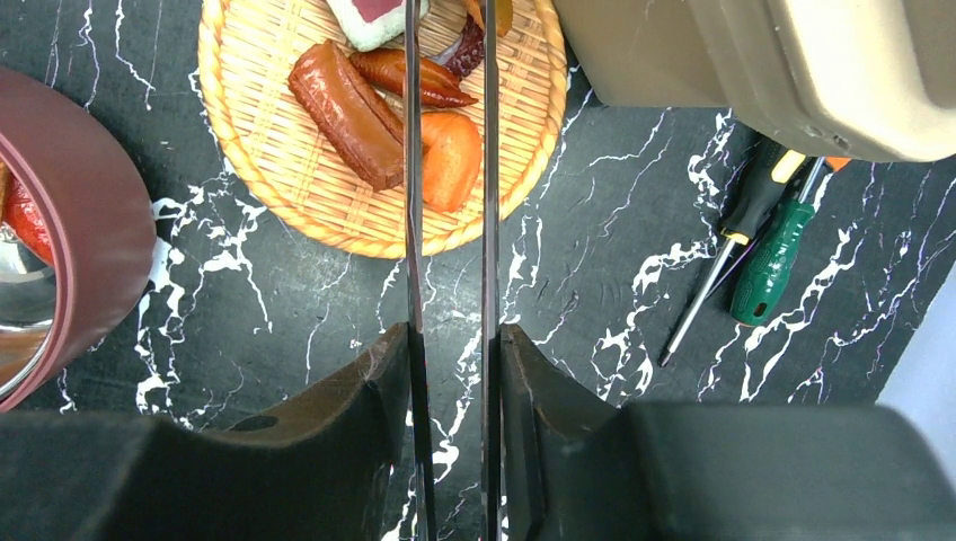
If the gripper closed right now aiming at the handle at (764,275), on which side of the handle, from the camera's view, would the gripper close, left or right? left
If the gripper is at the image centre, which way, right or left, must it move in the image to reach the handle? right
